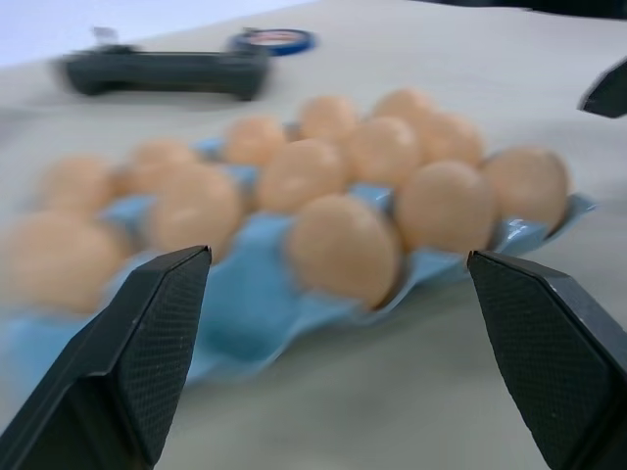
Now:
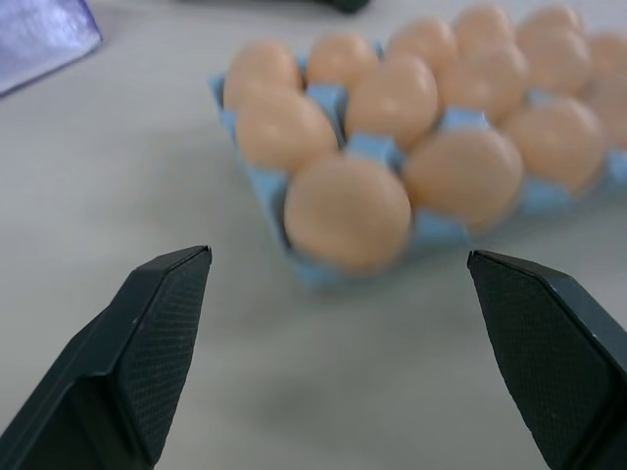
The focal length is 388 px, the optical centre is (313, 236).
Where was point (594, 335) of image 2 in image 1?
on the gripper
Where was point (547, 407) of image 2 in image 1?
on the gripper
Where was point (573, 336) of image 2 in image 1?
on the gripper
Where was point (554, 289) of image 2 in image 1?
on the gripper
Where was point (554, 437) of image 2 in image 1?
on the gripper
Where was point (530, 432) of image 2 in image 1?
on the gripper
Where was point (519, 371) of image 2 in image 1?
on the gripper
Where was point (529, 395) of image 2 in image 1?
on the gripper
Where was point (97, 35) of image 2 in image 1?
out of view
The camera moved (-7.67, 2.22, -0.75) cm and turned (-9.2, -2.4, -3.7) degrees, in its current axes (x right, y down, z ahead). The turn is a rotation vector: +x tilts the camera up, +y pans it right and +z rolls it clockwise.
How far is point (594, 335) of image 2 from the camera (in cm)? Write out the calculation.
Match in image 1: it moves with the camera, so can't triangulate
Depth by eye ~ 6.1 cm
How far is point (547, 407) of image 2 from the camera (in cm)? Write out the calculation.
Match in image 1: it moves with the camera, so can't triangulate
Depth by eye ~ 6.9 cm
